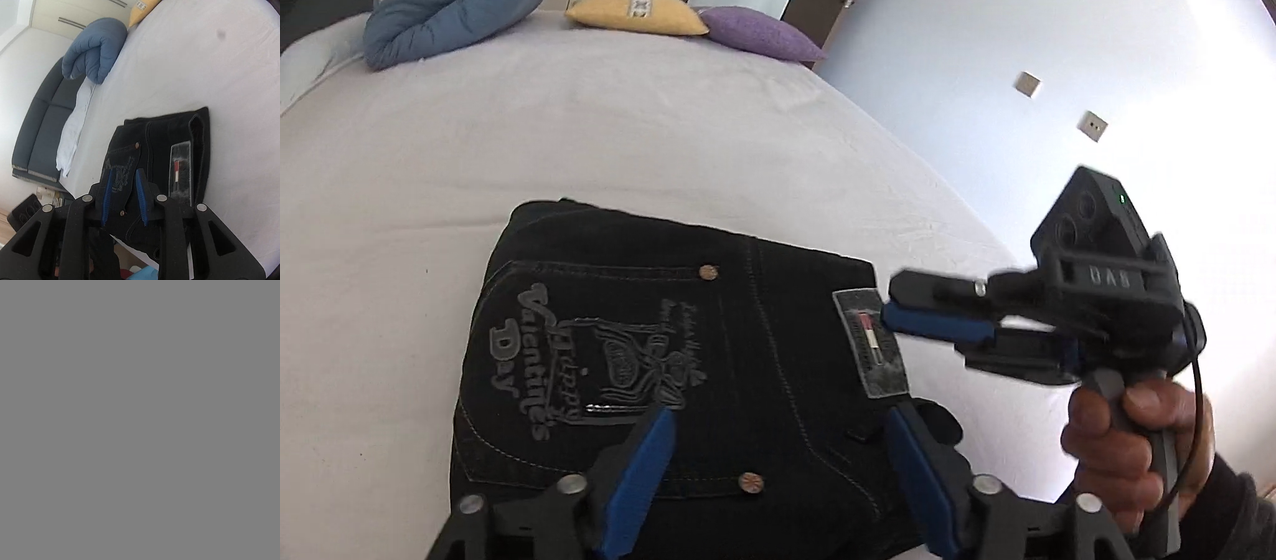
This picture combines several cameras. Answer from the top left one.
Measure the spot at column 41, row 88 to the dark blue sofa at column 45, row 129, straight line. I need it in feet. Roughly is fine.

Estimated: 2 feet.

please estimate depth for the dark blue sofa at column 45, row 129
I need it in feet. Roughly is fine.

It's 4 feet away.

Estimate depth: the spot at column 16, row 161. I need it in feet. Roughly is fine.

Looks like 3 feet.

What's the distance from my viewpoint to the spot at column 45, row 112? I need it in feet. Roughly is fine.

About 5 feet from the camera.

Now find how far the spot at column 53, row 93 is from the spot at column 45, row 112. I need it in feet. Roughly is fine.

1 foot or so.

How far off is the spot at column 39, row 88 from whoever took this picture? I need it in feet. Roughly is fine.

The depth is 4 feet.

